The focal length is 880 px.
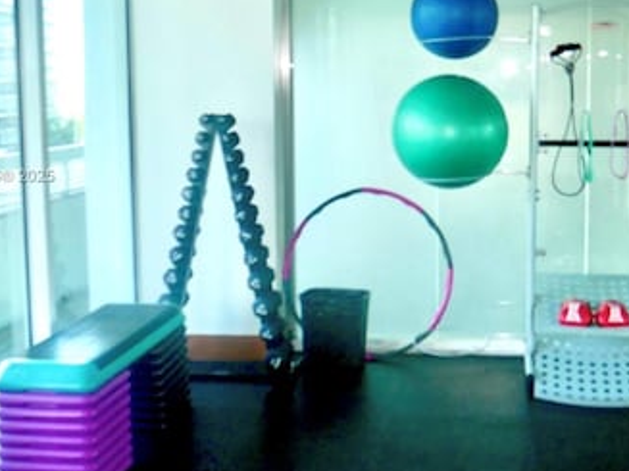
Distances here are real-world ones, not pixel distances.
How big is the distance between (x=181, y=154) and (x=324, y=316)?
1.34m

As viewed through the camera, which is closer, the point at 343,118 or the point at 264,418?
the point at 264,418

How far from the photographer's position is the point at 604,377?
4.80 meters

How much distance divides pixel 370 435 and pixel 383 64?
2.35m

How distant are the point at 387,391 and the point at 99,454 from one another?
176 centimetres

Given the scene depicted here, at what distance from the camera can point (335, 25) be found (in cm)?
558

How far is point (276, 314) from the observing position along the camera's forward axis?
5209mm

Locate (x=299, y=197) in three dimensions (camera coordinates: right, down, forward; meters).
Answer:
(-0.09, -0.25, 5.79)

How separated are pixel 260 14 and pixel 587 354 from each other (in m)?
2.83

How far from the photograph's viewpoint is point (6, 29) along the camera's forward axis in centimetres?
431

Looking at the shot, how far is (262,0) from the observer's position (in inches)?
212

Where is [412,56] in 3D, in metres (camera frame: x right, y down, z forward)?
(0.62, -1.14, 5.52)

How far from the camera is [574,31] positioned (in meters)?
5.27

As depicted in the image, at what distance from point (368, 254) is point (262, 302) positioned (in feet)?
2.92

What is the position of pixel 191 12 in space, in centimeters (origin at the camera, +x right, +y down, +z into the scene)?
(-75, -137, 547)

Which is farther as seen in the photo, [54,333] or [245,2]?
[245,2]

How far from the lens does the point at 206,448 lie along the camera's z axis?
14.5 feet

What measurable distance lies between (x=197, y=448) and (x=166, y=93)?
2.24 meters

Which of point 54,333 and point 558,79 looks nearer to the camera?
point 54,333

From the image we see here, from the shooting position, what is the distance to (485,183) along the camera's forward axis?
5.53m

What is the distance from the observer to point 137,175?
565 centimetres
